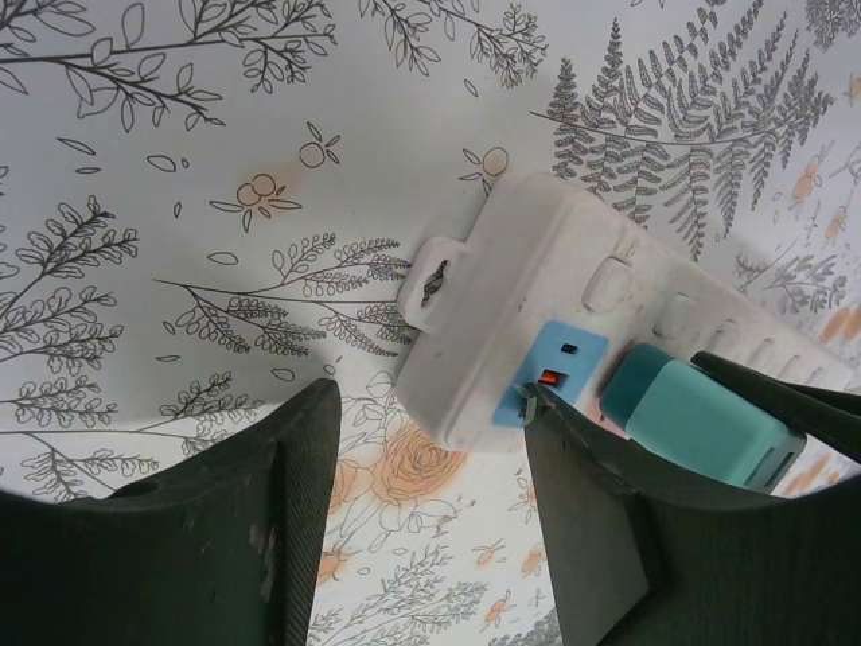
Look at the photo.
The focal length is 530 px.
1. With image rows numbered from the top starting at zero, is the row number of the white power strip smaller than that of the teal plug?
Yes
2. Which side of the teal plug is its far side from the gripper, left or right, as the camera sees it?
Right
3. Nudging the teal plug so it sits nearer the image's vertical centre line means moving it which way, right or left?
Left
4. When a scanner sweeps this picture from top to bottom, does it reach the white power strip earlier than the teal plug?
Yes
